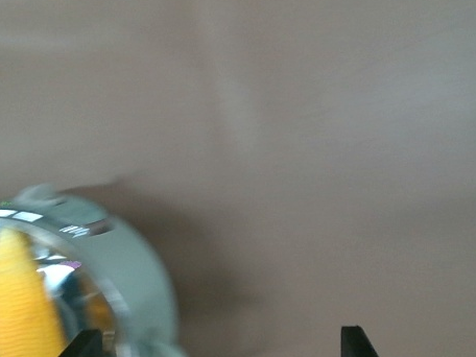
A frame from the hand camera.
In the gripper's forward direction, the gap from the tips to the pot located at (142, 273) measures 8.3 inches.
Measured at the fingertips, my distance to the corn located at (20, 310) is 7.8 inches.
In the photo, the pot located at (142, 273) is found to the left of the gripper.
